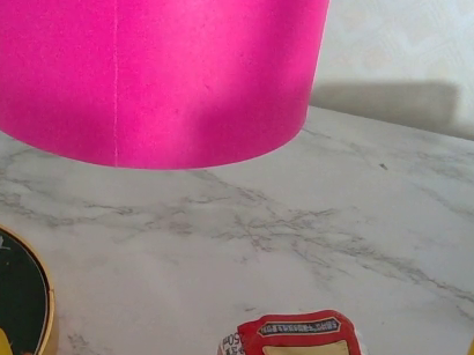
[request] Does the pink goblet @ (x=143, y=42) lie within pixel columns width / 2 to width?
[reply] no
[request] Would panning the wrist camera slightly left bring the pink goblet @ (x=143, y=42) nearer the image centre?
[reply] yes
